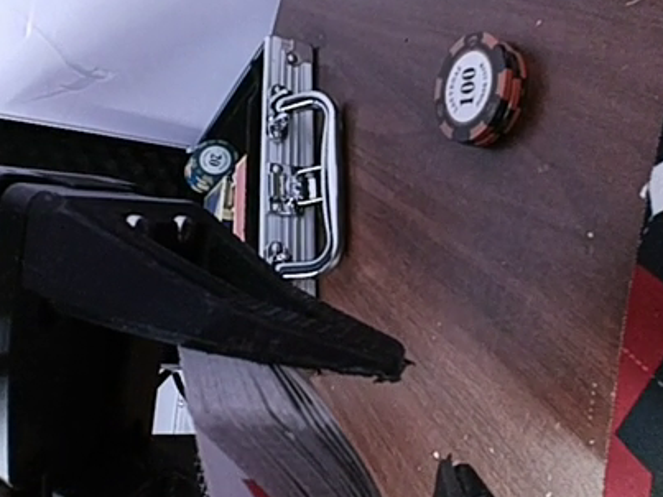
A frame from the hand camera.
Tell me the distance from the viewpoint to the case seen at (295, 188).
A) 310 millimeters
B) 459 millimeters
A)
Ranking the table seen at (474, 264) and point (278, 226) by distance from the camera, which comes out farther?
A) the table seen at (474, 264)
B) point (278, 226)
B)
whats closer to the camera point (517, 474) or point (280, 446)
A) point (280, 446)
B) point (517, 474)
A)
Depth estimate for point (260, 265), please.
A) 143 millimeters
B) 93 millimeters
A)
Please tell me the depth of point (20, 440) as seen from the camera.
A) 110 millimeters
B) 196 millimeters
A)
